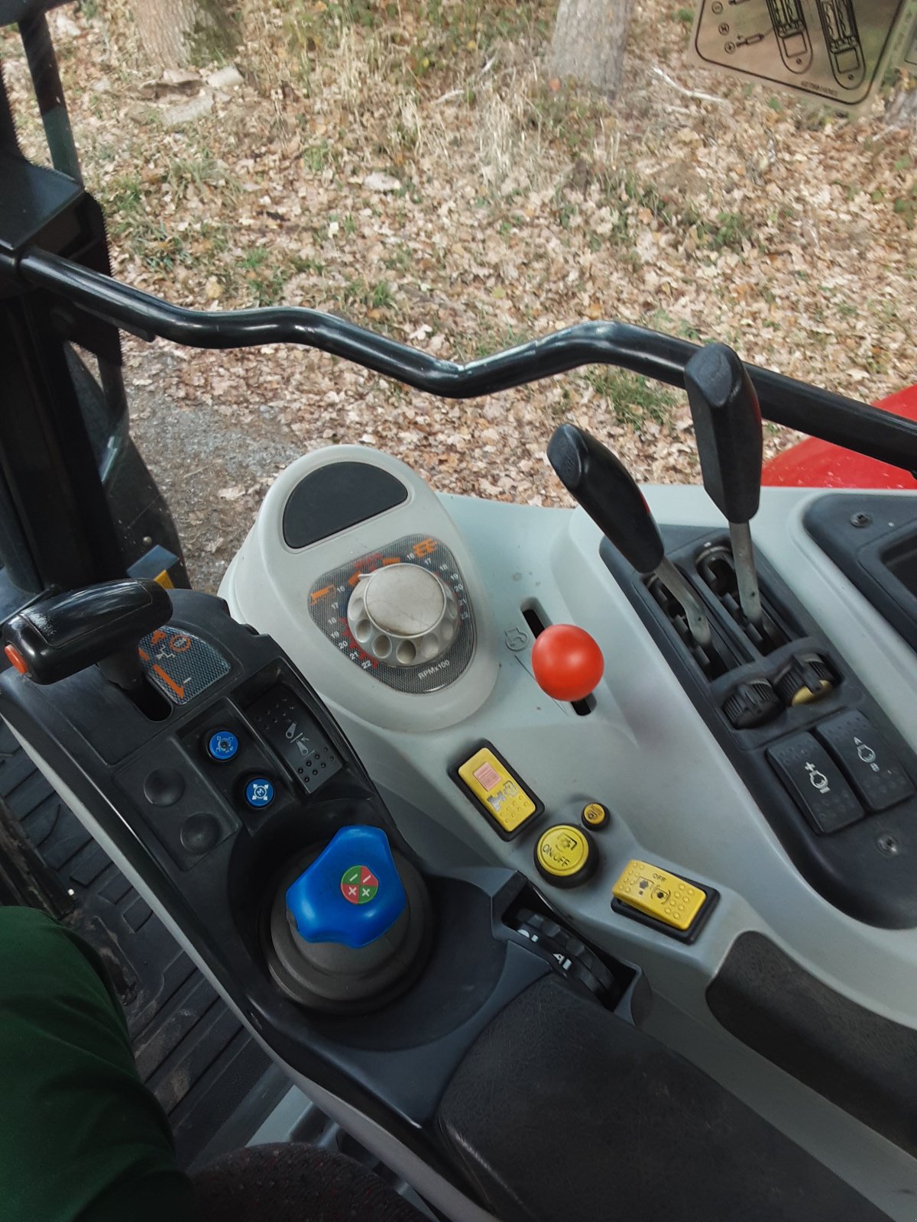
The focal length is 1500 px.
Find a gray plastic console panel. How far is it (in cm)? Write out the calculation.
Location: (338, 551)
Endpoints: (274, 483), (455, 722)
Span in pixels = sqrt((455 - 274)^2 + (722 - 483)^2) = 300 px
Real span ≈ 16.8 cm
Distance = focal length * real span / span in pixels = 1500 * 16.8 / 300 = 84.0 cm
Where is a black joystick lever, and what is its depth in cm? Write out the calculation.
Location: (729, 454)
Endpoints: (712, 344), (758, 627)
Span in pixels = sqrt((758 - 712)^2 + (627 - 344)^2) = 287 px
Real span ≈ 12.9 cm
Distance = focal length * real span / span in pixels = 1500 * 12.9 / 287 = 67.4 cm
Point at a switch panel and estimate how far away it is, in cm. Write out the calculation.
Location: (816, 783)
Endpoints: (784, 741), (847, 825)
Span in pixels = sqrt((847 - 784)^2 + (825 - 741)^2) = 105 px
Real span ≈ 5.2 cm
Distance = focal length * real span / span in pixels = 1500 * 5.2 / 105 = 74.3 cm
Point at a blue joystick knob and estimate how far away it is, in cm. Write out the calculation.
Location: (348, 890)
Endpoints: (309, 941), (388, 838)
Span in pixels = sqrt((388 - 309)^2 + (941 - 838)^2) = 130 px
Real span ≈ 5.9 cm
Distance = focal length * real span / span in pixels = 1500 * 5.9 / 130 = 68.1 cm
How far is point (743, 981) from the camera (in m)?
0.717
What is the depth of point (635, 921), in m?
0.740
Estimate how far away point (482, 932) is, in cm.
71.4
